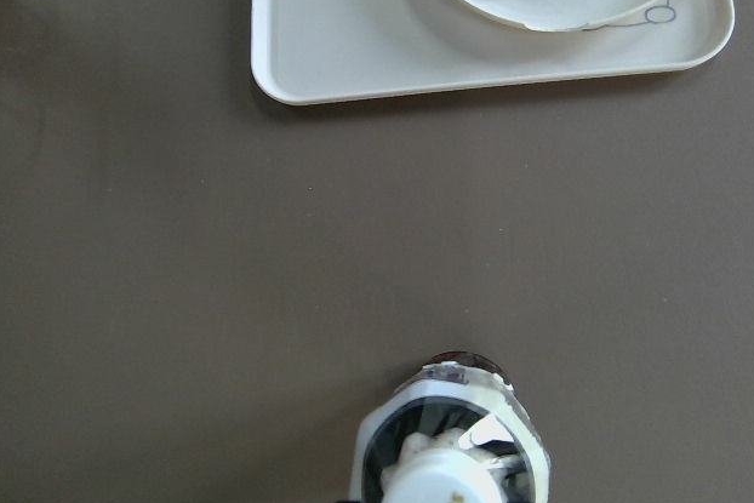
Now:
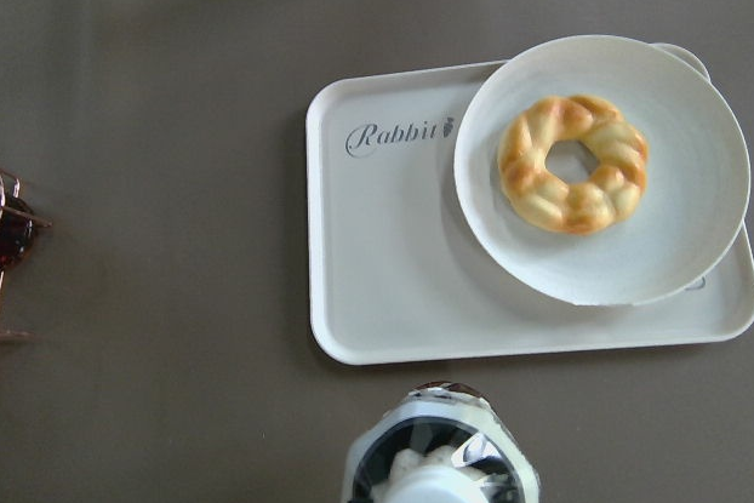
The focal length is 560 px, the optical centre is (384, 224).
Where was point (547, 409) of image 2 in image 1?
[496, 147]
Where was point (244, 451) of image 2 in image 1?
[183, 197]
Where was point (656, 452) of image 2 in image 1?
[609, 187]
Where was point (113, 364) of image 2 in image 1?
[54, 119]
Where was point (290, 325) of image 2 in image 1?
[232, 75]
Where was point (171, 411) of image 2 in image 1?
[111, 161]
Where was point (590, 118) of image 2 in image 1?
out of view
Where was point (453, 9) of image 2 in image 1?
out of view
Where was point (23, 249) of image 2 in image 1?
out of view
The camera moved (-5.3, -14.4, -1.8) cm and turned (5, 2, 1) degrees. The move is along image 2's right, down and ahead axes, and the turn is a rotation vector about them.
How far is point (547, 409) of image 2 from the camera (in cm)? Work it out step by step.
Same point in image 1: (496, 147)
Lens distortion: small
Without the rotation = (496, 147) rotated by (-5, -2, -1) degrees = (474, 195)
Disparity in y = 195 − 409 = -214 px
Pixels from centre = 195 − 224 = -29 px
Depth = (focal length × move down − pixels from centre × move ahead) / disparity = (560 × (-14.4) − (-29) × (-1.8)) / (-214) = (-8064 − 52.2) / (-214) = -8116.2 / (-214) = 37.9 cm
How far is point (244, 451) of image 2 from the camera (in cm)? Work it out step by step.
Same point in image 1: (183, 197)
Lens distortion: small
Without the rotation = (183, 197) rotated by (-5, -2, -1) degrees = (161, 250)
Disparity in y = 250 − 451 = -201 px
Pixels from centre = 250 − 224 = 26 px
Depth = (focal length × move down − pixels from centre × move ahead) / disparity = (560 × (-14.4) − 26 × (-1.8)) / (-201) = (-8064 − (-46.8)) / (-201) = -8017.2 / (-201) = 39.9 cm
